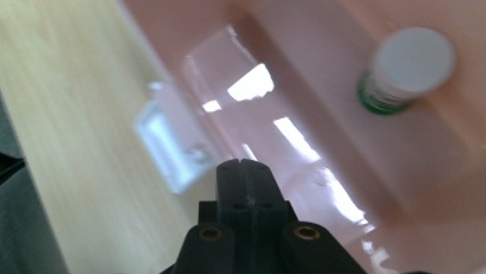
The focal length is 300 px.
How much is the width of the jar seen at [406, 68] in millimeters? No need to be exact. Roughly 38 mm.
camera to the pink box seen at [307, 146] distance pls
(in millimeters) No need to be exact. Roughly 237 mm.
